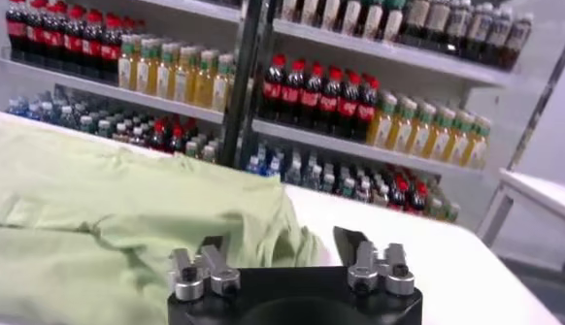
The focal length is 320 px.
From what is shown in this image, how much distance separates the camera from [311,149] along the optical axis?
1.433 metres

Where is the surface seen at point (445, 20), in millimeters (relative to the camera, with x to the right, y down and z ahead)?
(549, -478, 1102)

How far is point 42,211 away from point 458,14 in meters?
1.262

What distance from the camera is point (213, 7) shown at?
1098 mm

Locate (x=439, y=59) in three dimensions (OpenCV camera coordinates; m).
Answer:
(0.530, -0.348, 1.103)

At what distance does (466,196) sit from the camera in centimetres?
133.2

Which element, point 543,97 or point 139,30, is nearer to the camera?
point 543,97

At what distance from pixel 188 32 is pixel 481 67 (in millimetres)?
1161

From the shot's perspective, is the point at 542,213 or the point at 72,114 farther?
the point at 72,114

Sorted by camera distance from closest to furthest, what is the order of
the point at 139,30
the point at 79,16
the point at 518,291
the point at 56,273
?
the point at 56,273, the point at 518,291, the point at 79,16, the point at 139,30

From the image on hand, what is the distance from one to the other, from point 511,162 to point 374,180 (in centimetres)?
46.7

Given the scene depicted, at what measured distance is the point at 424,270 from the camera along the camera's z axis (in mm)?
369

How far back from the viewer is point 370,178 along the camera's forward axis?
1.339 m

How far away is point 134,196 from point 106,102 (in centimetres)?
130.0

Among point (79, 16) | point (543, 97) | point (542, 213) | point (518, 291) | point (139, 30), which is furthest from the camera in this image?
point (139, 30)

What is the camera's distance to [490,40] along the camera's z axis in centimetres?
111.2

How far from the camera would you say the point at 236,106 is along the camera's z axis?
108.8cm

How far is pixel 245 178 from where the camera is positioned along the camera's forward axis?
1.583 ft

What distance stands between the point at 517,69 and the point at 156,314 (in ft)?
4.450

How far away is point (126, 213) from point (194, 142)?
97.4cm

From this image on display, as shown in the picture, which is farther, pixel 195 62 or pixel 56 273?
pixel 195 62

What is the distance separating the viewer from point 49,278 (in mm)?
236

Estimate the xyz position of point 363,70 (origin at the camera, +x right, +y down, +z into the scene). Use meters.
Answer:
(0.355, -0.405, 1.429)
